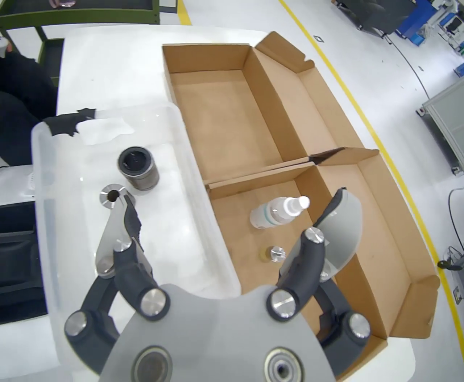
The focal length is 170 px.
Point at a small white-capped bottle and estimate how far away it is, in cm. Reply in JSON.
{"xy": [279, 211], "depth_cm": 23.2}
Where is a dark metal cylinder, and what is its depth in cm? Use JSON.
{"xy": [136, 163], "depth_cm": 27.2}
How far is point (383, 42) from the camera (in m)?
2.33
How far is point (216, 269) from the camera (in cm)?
28.6
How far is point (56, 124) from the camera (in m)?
0.23
